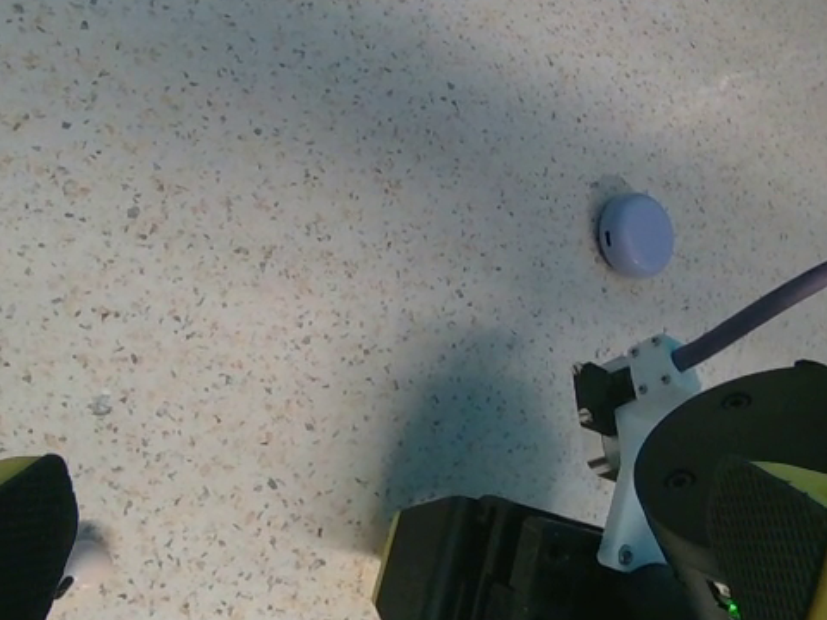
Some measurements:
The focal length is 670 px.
Suppose the pale bud were carried across to the other side of the gripper. Would the gripper then be to the left of it, as the camera sees it? Yes.
If one arm comes in from the left edge of the photo and another from the right, which arm is farther from the pale bud, left or right? Right.
